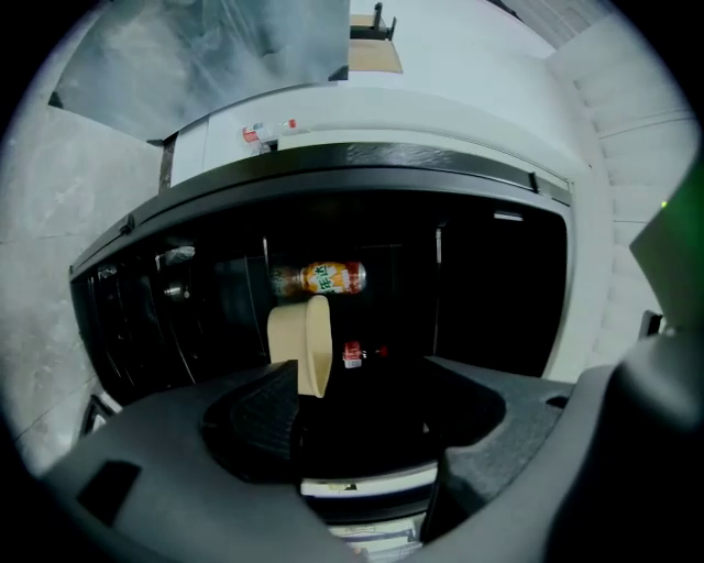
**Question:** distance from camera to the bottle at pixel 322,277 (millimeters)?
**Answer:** Approximately 305 mm.

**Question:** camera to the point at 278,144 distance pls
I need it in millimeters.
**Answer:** Close to 559 mm.

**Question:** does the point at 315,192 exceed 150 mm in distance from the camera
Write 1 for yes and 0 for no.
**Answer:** 0

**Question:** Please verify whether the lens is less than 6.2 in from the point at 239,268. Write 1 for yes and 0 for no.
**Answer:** 0

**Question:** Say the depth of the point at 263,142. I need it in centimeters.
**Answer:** It's 53.8 cm away.

